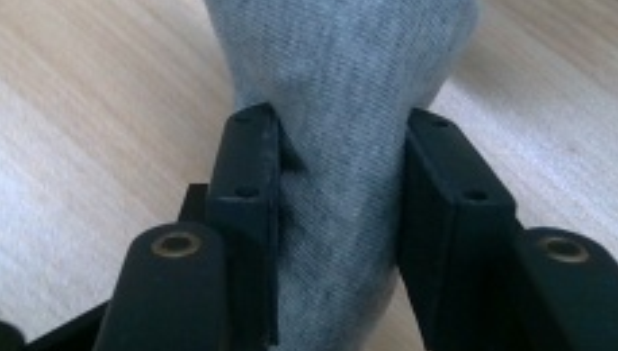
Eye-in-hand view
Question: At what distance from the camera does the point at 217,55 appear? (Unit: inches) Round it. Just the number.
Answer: 5

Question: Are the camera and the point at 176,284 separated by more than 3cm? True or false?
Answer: True

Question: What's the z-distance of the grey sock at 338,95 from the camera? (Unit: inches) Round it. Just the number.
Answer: 3

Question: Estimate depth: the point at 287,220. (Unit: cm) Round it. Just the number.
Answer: 9

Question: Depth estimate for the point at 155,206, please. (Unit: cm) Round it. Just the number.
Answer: 13

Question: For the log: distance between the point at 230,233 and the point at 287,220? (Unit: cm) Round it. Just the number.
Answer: 2

